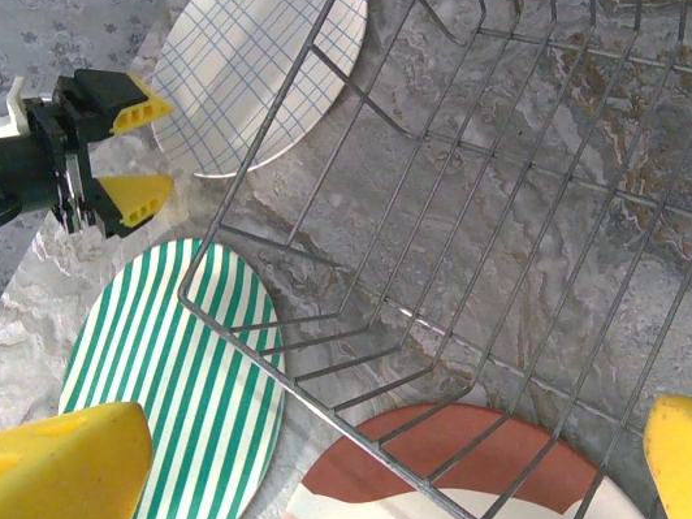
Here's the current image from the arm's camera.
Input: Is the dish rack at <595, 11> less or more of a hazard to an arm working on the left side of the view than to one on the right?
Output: less
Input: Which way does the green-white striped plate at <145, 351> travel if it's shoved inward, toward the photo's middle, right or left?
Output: right
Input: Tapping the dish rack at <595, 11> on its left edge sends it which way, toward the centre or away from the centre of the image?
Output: away from the centre
